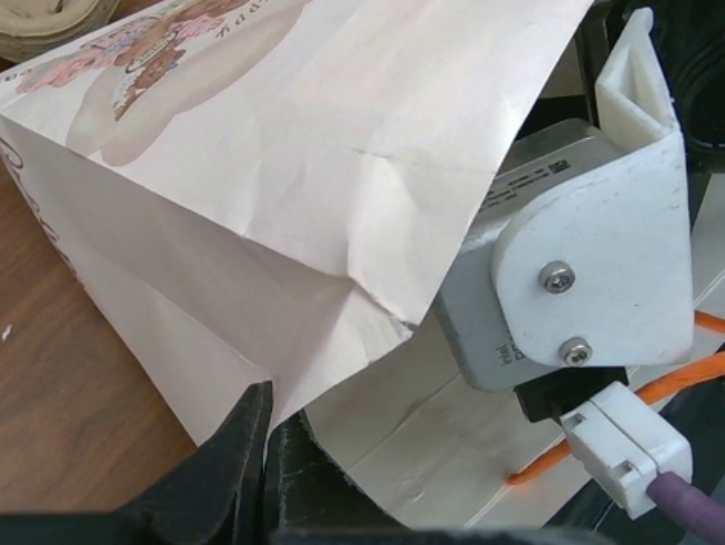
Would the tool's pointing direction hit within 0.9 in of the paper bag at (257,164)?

No.

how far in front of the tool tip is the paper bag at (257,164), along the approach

Approx. 0.026 m.

